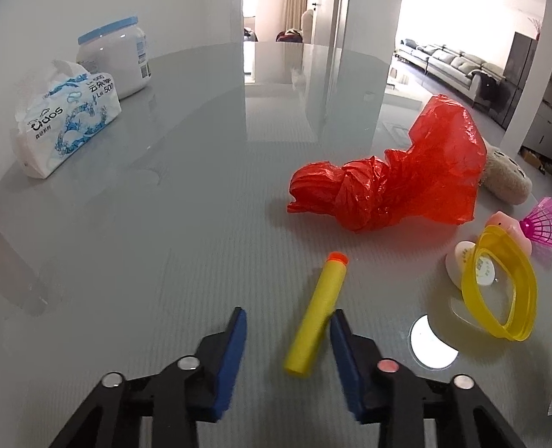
The estimated depth of pixel (248, 141) from the camera is 24.9 cm.
Of pixel (115, 172) and pixel (116, 329), nearest the camera position is pixel (116, 329).
The camera is separated from pixel (257, 209) by 18.3 cm.
Between pixel (93, 380) and pixel (279, 79), the one that lies farther from the camera is pixel (279, 79).
